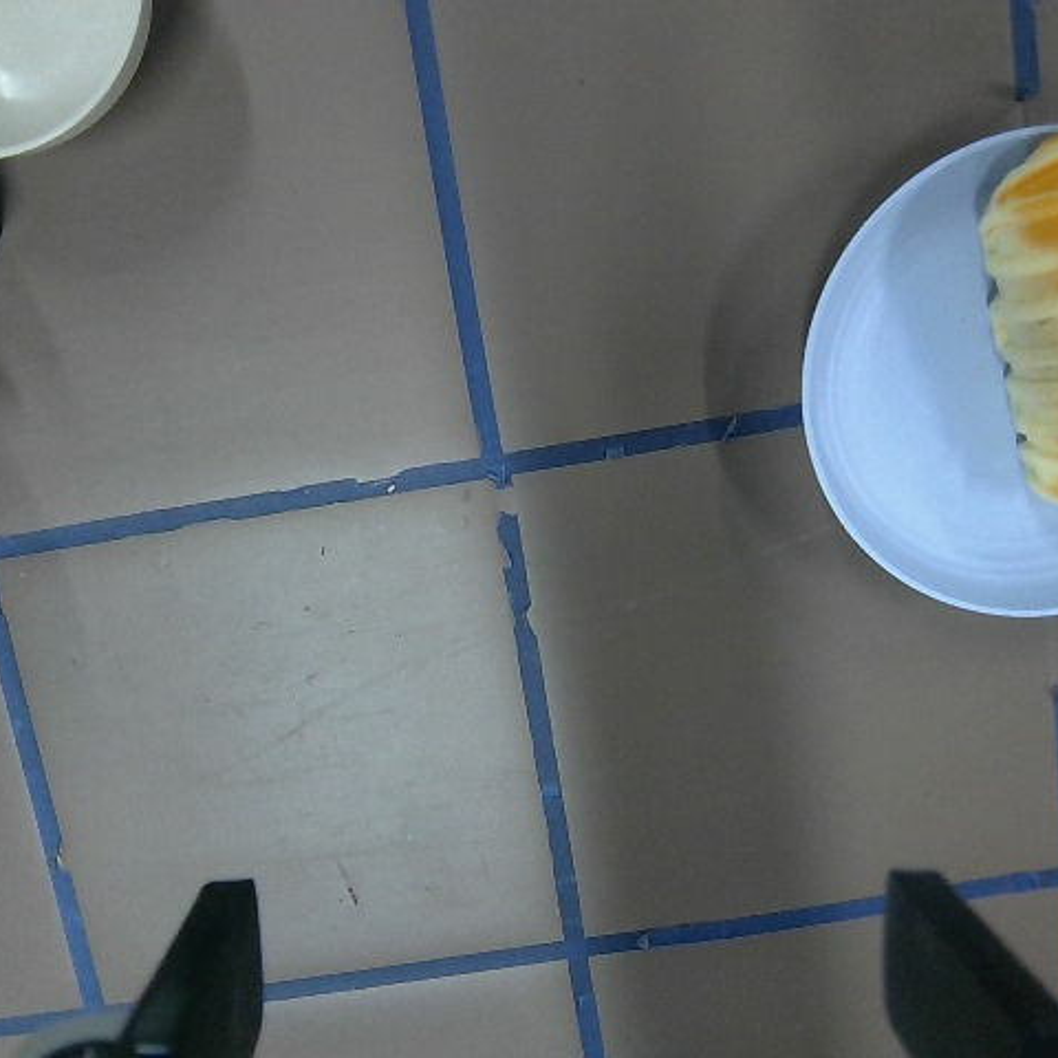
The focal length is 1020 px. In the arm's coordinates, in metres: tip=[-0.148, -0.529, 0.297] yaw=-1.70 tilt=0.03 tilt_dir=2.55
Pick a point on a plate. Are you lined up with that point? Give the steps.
Plate: pixel (911, 439)
Spot straight below the gripper: (525, 566)
Offset right in the image ≈ 0.169 m
Offset up in the image ≈ 0.054 m
Image right, in the arm's axes = (cos(yaw), sin(yaw)) = (cos(-1.70), sin(-1.70)) = (-0.129, -0.992)
Image up, in the arm's axes = (-sin(yaw), cos(yaw)) = (0.992, -0.129)
Move = offset right × image right + offset up × image up = 0.169 × (-0.129, -0.992) + 0.054 × (0.992, -0.129) = (0.032, -0.175) m
Goal = tip + move = (-0.148, -0.529) + (0.032, -0.175) = (-0.116, -0.704) m
Length of the move = √(0.032² + (-0.175)²) = 0.178 m
Lined up (within 0.02 m)? 0.178 ≥ 0.02, so no
